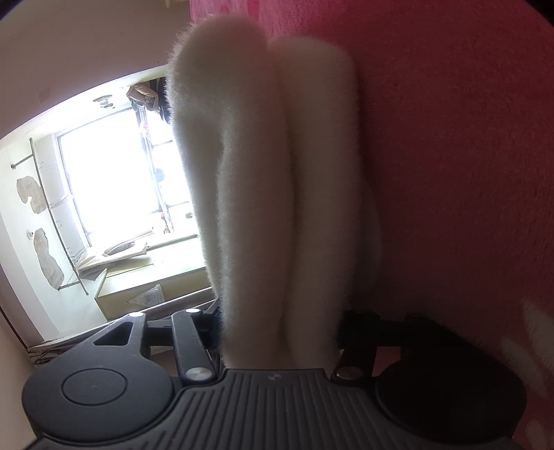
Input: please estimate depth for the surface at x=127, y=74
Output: 107 centimeters
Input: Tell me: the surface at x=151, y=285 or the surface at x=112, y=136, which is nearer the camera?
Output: The surface at x=151, y=285
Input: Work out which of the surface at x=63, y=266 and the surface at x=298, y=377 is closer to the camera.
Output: The surface at x=298, y=377
